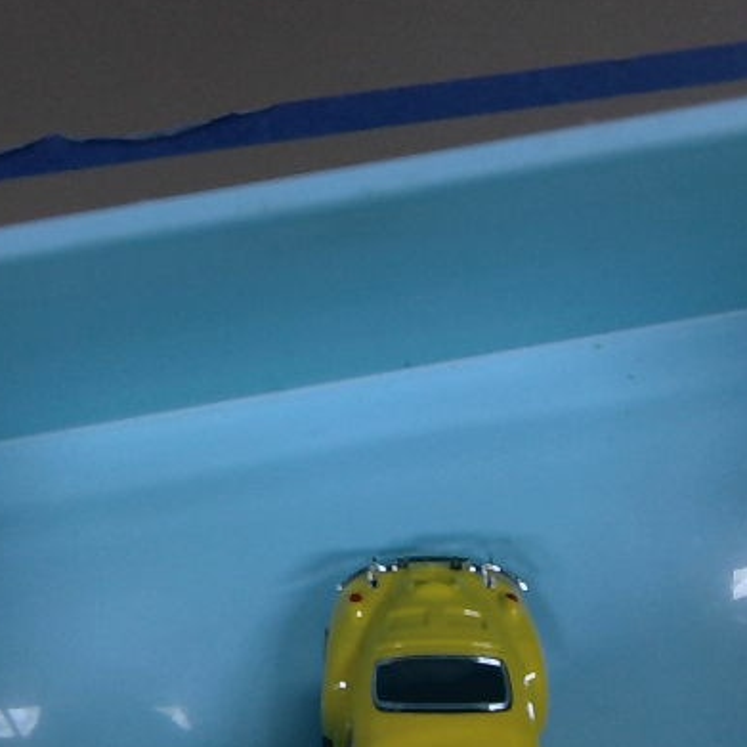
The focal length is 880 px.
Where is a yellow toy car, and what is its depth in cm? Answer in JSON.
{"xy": [415, 650], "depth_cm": 16.2}
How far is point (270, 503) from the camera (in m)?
0.21
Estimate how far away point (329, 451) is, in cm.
20.8
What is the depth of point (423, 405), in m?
0.21
